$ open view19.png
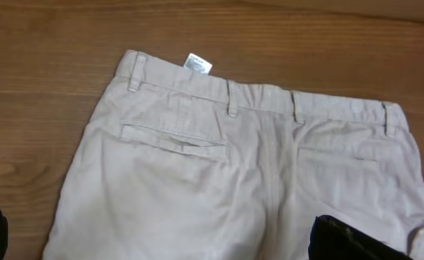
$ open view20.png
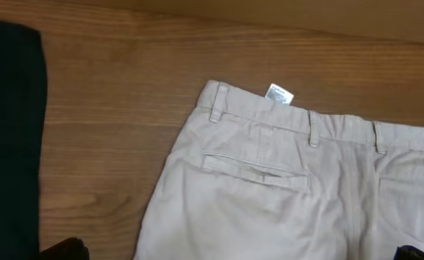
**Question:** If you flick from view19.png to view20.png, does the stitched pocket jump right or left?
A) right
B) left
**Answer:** A

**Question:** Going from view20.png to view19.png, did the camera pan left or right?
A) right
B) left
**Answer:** A

